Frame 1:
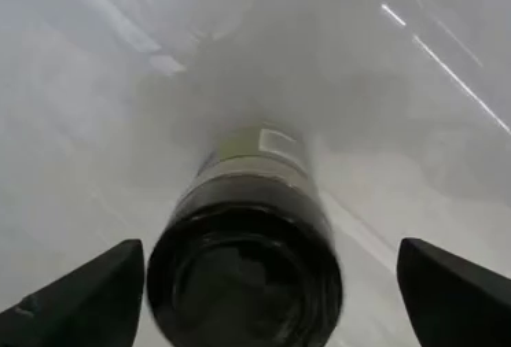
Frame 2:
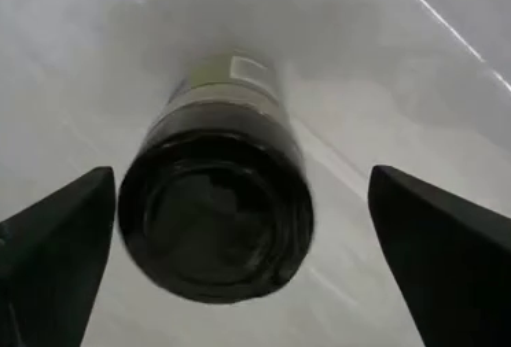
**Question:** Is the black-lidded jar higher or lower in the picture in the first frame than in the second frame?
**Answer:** lower

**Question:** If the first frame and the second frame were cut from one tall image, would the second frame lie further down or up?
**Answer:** down

